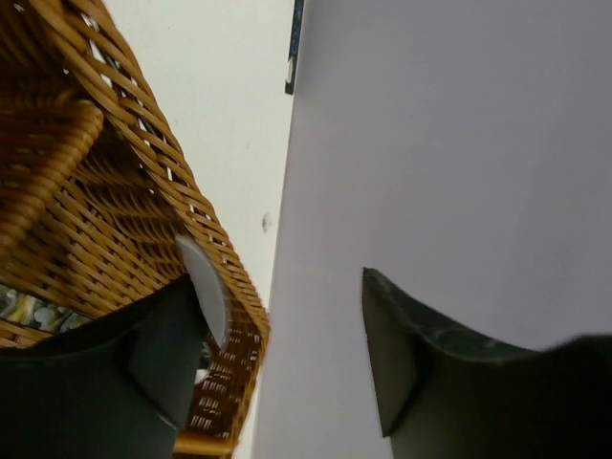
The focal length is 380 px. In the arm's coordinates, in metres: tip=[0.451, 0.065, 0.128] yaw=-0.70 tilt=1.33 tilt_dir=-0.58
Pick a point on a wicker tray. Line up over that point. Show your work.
Wicker tray: at (98, 190)
Going straight down, the gripper lands at: (63, 232)
Gap right in the picture: about 0.018 m
Gap up in the picture: about 0.011 m
Picture right, in the arm's axes = (cos(yaw), sin(yaw)) = (cos(-0.70), sin(-0.70)) = (0.765, -0.644)
Picture up, in the arm's axes = (-sin(yaw), cos(yaw)) = (0.644, 0.765)
Move = gap right * picture right + gap up * picture up = 0.018 * (0.765, -0.644) + 0.011 * (0.644, 0.765) = (0.021, -0.003) m
New position = tip + move = (0.451, 0.065) + (0.021, -0.003) = (0.472, 0.062) m
Distance to move = sqrt(0.021^2 + (-0.003)^2) = 0.021 m
Already lined up (within 0.02 m)? 0.021 >= 0.02, so no
